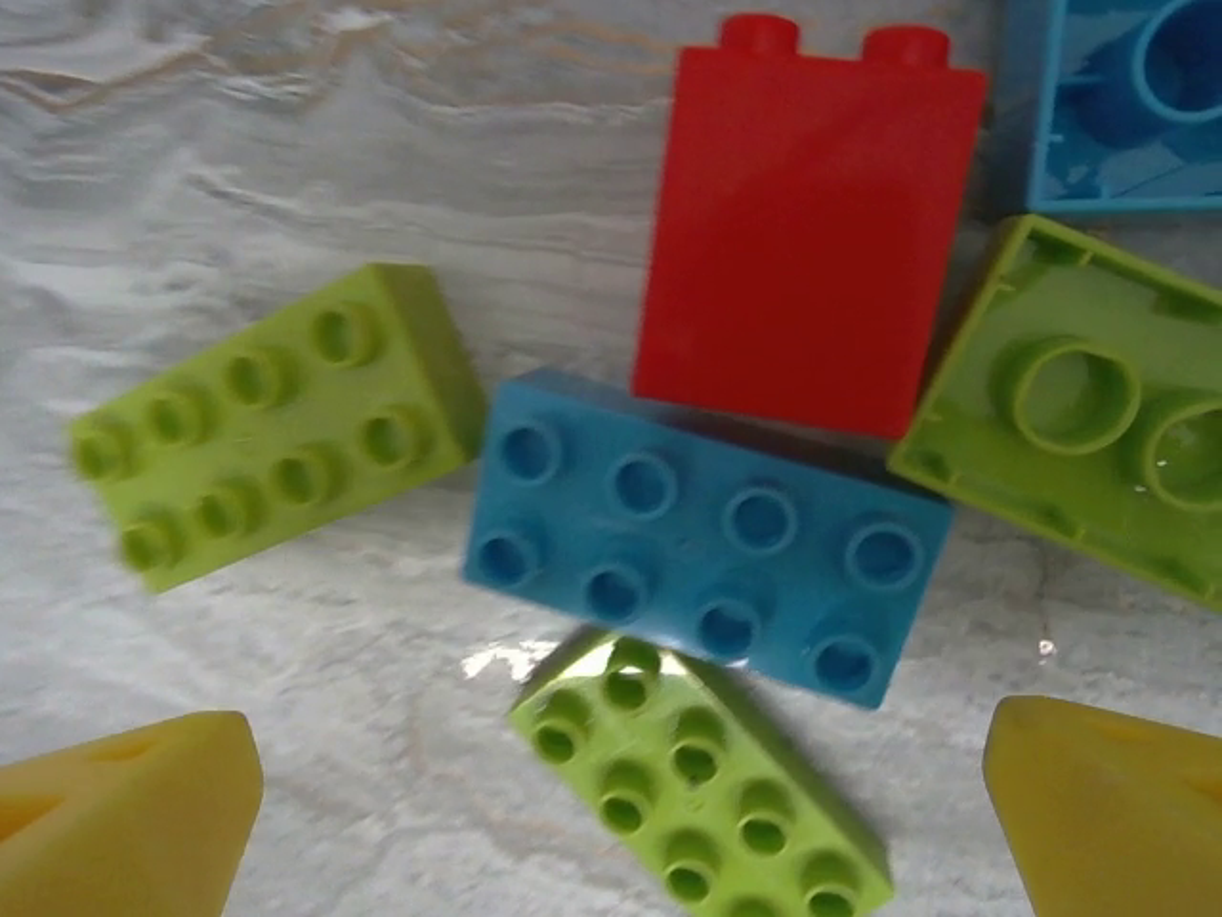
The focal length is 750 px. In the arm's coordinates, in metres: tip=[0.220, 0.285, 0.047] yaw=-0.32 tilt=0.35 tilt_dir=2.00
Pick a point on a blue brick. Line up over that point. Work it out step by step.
Blue brick: pixel (707, 535)
Where the gripper would land: (658, 655)
Gap right in the image ≈ 0.010 m
Gap up in the image ≈ 0.022 m
Image right, in the arm's axes = (cos(yaw), sin(yaw)) = (cos(-0.32), sin(-0.32)) = (0.949, -0.315)
Image up, in the arm's axes = (-sin(yaw), cos(yaw)) = (0.315, 0.949)
Move = gap right × image right + gap up × image up = 0.010 × (0.949, -0.315) + 0.022 × (0.315, 0.949) = (0.016, 0.018) m
Target = tip + move = (0.220, 0.285) + (0.016, 0.018) = (0.236, 0.303) m
Distance to move = √(0.016² + 0.018²) = 0.024 m
Lined up already (within 0.02 m)? 0.024 ≥ 0.02, so no
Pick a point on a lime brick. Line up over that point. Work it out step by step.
Lime brick: pixel (697, 784)
Where the gripper would land: (658, 655)
Gap right in the image ≈ 0.007 m
Gap up in the image ≈ -0.021 m
Image right, in the arm's axes = (cos(yaw), sin(yaw)) = (cos(-0.32), sin(-0.32)) = (0.949, -0.315)
Image up, in the arm's axes = (-sin(yaw), cos(yaw)) = (0.315, 0.949)
Move = gap right × image right + gap up × image up = 0.007 × (0.949, -0.315) + (-0.021) × (0.315, 0.949) = (0.000, -0.022) m
Target = tip + move = (0.220, 0.285) + (0.000, -0.022) = (0.220, 0.263) m
Distance to move = √(0.000² + (-0.022)²) = 0.022 m
Lined up already (within 0.02 m)? 0.022 ≥ 0.02, so no
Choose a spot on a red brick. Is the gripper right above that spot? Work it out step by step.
Red brick: pixel (802, 230)
Where the gripper would land: (658, 655)
Gap right in the image ≈ 0.021 m
Gap up in the image ≈ 0.061 m
Image right, in the arm's axes = (cos(yaw), sin(yaw)) = (cos(-0.32), sin(-0.32)) = (0.949, -0.315)
Image up, in the arm's axes = (-sin(yaw), cos(yaw)) = (0.315, 0.949)
Move = gap right × image right + gap up × image up = 0.021 × (0.949, -0.315) + 0.061 × (0.315, 0.949) = (0.039, 0.051) m
Target = tip + move = (0.220, 0.285) + (0.039, 0.051) = (0.259, 0.336) m
Distance to move = √(0.039² + 0.051²) = 0.064 m
Lined up (within 0.02 m)? 0.064 ≥ 0.02, so no
